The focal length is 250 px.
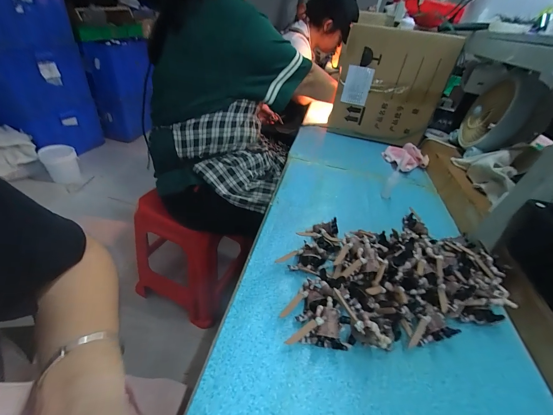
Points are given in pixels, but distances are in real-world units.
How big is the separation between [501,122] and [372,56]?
1.280 feet

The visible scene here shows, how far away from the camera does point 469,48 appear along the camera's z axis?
78.8 cm

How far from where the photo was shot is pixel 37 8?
1.142 metres

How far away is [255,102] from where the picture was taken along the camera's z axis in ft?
2.347

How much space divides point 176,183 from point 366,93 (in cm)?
66.7

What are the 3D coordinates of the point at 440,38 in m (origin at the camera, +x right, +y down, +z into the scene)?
(0.450, -0.463, 0.688)

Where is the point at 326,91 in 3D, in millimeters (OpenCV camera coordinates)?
(161, -373, 804)

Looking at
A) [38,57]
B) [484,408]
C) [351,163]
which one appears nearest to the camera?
[484,408]

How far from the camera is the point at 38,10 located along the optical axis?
114.7cm

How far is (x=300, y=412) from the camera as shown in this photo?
0.873 ft

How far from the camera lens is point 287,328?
332mm

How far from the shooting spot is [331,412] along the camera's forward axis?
0.269m

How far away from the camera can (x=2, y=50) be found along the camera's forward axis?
1.205 metres

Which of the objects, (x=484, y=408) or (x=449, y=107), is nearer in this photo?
(x=484, y=408)

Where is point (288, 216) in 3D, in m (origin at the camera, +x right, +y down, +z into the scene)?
(0.025, 0.019, 0.515)

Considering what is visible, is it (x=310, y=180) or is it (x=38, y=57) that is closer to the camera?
(x=310, y=180)

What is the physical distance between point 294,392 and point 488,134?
77.2 centimetres

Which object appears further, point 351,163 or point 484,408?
point 351,163

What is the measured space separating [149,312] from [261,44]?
1114 millimetres

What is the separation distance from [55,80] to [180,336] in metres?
1.481

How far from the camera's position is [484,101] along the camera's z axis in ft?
2.344

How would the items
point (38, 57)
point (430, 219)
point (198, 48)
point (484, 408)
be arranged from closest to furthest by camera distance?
1. point (484, 408)
2. point (430, 219)
3. point (198, 48)
4. point (38, 57)

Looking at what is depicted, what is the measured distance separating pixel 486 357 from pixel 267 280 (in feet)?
1.023
